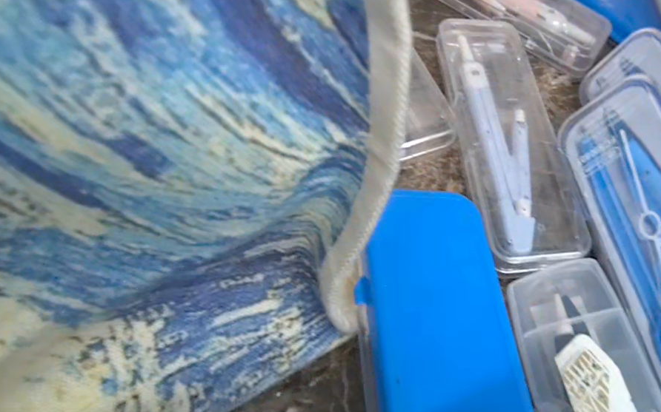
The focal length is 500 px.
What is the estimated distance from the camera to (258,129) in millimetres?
112

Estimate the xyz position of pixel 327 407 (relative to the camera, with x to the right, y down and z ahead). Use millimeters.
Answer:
(1, 63, 174)

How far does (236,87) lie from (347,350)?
0.109m

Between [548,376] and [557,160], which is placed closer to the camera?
[548,376]

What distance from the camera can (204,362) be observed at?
171mm

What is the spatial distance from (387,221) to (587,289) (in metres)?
0.081

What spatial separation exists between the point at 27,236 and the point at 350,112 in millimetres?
67

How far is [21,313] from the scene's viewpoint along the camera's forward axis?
0.140 metres

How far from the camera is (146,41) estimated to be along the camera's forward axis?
93mm

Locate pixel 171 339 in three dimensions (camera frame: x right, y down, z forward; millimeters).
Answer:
(-44, 38, 169)

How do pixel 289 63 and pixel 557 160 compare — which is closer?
pixel 289 63

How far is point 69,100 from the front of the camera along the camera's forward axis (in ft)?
0.316

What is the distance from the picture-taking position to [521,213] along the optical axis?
196mm

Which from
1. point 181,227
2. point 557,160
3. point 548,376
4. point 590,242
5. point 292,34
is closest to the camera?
point 292,34

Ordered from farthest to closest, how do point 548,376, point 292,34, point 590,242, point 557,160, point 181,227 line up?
point 557,160 > point 590,242 > point 548,376 > point 181,227 > point 292,34

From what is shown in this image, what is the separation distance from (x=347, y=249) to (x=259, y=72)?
0.058m

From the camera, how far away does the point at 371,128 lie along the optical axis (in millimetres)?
117

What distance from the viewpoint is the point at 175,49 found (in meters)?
0.095

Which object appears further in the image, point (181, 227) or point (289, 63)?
point (181, 227)

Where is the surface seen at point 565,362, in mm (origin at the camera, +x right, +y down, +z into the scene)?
(80, 51, 156)

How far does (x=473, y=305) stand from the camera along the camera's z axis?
0.557ft

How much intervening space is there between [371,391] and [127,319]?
0.237ft
